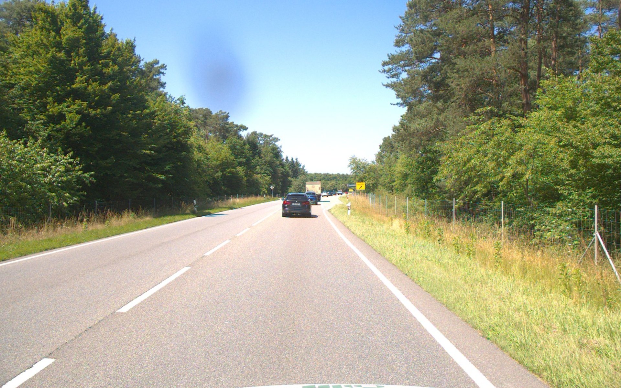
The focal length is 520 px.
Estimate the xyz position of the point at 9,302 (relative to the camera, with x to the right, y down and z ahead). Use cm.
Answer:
(-415, 145, 708)

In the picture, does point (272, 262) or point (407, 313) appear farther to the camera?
point (272, 262)

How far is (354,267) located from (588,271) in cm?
452

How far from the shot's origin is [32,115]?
93.9 feet

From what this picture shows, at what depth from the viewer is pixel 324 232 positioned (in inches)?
810

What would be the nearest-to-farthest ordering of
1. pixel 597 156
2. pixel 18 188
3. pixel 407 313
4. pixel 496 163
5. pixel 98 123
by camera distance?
pixel 407 313 → pixel 597 156 → pixel 496 163 → pixel 18 188 → pixel 98 123

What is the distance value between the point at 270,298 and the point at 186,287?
5.10ft

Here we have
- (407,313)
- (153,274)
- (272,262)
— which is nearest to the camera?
(407,313)

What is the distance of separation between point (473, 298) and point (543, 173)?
1833cm

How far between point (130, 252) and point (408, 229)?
33.7ft

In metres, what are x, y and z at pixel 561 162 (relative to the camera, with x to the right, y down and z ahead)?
(7.34, -0.80, 15.57)

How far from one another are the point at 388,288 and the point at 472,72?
69.0 ft

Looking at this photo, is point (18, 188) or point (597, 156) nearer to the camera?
point (597, 156)

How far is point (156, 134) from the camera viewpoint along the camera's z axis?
111 feet

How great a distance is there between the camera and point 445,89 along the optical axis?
39.9 metres

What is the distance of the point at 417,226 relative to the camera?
59.8 ft

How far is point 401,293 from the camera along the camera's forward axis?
319 inches

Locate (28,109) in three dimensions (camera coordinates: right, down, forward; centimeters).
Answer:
(-1629, -443, 2961)

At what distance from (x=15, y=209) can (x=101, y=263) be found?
1282 cm

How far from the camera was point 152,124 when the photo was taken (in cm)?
3391

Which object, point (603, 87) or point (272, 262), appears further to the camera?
point (603, 87)

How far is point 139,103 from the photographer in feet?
127

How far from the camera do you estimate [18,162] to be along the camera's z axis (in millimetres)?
20102
